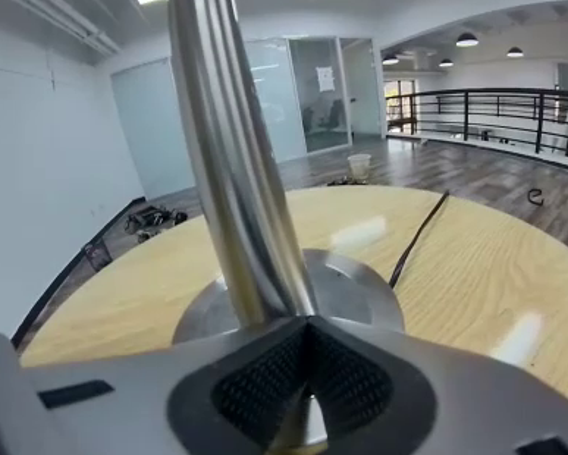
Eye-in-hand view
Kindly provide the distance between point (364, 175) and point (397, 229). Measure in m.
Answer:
2.47 m
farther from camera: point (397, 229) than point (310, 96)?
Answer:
No
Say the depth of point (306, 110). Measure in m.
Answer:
4.09 m
